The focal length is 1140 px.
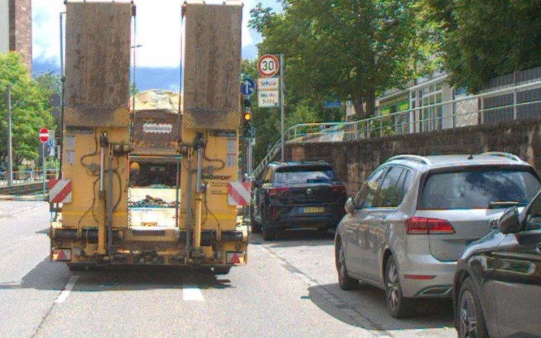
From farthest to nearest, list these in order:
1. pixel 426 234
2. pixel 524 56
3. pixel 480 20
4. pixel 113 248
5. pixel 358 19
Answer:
pixel 358 19
pixel 524 56
pixel 480 20
pixel 113 248
pixel 426 234

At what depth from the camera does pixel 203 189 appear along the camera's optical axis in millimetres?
14239

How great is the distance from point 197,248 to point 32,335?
4.35 m

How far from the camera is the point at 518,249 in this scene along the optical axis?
768cm

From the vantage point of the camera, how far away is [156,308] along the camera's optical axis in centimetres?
1233

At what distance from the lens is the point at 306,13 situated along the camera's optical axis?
3393 centimetres

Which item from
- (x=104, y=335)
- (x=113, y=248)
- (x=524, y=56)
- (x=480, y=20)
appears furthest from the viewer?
(x=524, y=56)

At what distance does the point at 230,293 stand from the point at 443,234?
3.52 m

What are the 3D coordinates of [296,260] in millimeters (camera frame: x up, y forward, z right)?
(-1426, 18586, 416)

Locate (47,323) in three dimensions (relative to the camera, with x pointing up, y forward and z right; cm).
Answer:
(-143, 1089, -216)

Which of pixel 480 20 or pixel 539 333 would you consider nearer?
pixel 539 333

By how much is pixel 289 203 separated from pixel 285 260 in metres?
4.56

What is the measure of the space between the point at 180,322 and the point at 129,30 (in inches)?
172

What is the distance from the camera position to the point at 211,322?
37.2 feet

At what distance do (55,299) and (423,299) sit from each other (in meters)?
4.23

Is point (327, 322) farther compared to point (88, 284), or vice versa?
point (88, 284)

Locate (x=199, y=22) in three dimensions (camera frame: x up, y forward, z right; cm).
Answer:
(175, 1419, -90)

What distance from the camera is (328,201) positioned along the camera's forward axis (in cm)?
2332

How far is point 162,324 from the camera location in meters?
11.1

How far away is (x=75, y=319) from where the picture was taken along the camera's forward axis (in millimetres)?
11247

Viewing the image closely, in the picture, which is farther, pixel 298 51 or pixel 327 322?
pixel 298 51

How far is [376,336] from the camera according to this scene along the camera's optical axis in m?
10.5

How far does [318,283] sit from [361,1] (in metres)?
19.7
